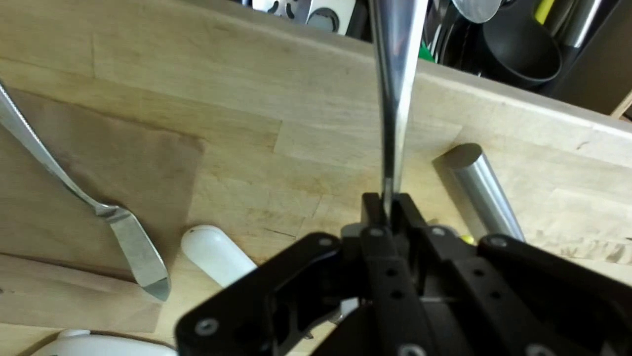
Relative to the camera, the spot at pixel (247,204) sits at a depth of 23.5 cm.
Relative to the camera, the spot at pixel (25,249) sits at a depth of 23.4 cm.
Relative to the camera, the spot at pixel (170,212) sits at a depth of 23.0 cm.
Relative to the camera, the spot at pixel (303,212) sits at a depth of 24.7 cm.
